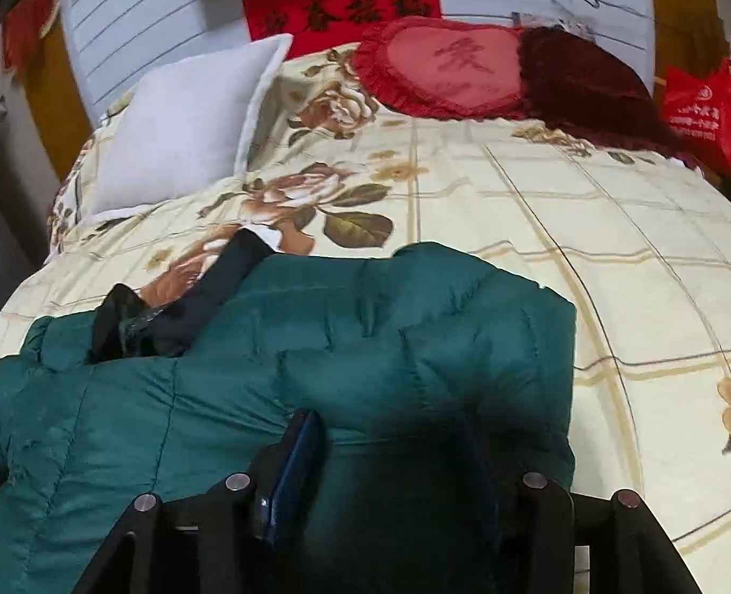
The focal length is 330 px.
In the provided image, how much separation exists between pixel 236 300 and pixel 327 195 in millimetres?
190

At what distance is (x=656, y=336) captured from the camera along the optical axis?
136 millimetres

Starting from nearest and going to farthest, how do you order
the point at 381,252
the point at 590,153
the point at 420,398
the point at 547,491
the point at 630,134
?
the point at 547,491 → the point at 420,398 → the point at 381,252 → the point at 590,153 → the point at 630,134

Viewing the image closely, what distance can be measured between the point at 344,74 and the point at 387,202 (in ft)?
1.871

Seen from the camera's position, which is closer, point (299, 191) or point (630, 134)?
point (299, 191)

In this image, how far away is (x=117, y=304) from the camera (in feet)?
0.711

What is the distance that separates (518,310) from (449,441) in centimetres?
5.2

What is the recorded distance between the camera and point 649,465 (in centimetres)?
9.1

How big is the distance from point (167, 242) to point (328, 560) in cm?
38.4

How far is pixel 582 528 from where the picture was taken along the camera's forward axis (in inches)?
1.97

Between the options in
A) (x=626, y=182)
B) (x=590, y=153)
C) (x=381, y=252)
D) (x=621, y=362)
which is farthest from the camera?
(x=590, y=153)

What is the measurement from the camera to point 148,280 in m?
0.289

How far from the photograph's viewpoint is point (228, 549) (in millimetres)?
47

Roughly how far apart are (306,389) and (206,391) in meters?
0.047

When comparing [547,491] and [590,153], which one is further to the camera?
[590,153]

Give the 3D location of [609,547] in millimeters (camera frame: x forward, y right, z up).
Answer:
(41, 54, -53)

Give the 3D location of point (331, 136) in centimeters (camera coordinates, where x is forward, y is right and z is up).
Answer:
(61.2, -7.1, 32.8)

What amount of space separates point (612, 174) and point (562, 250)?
209mm

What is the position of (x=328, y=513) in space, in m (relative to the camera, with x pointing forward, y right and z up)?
(0.083, -0.012, -0.064)

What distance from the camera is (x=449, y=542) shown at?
0.071 meters

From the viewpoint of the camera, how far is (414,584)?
62 mm

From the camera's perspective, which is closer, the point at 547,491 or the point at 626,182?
the point at 547,491

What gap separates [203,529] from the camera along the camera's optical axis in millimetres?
52
